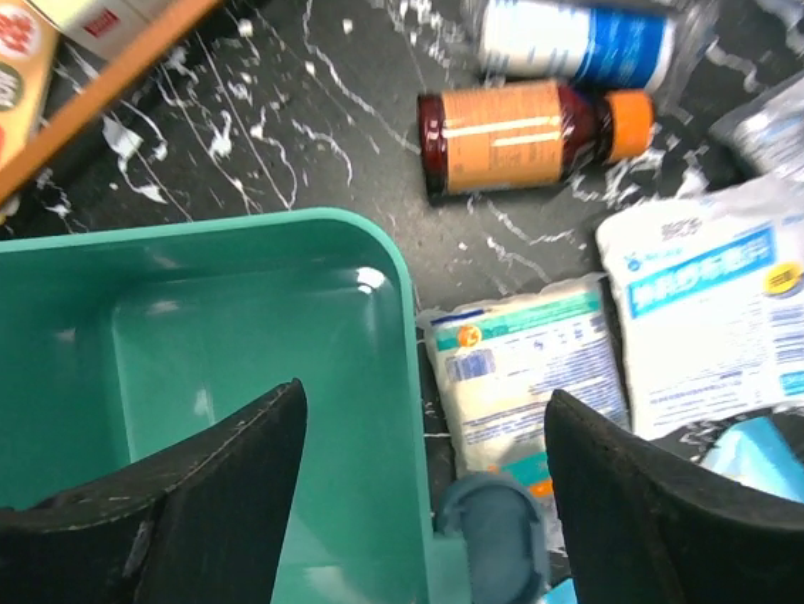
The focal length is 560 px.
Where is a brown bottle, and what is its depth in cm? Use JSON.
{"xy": [516, 135], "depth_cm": 22.6}
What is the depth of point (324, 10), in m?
0.264
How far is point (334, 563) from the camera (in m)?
0.279
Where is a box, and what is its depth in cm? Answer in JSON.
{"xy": [100, 17], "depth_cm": 21.7}
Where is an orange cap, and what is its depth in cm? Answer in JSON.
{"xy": [632, 107], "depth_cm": 23.4}
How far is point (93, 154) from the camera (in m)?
0.266
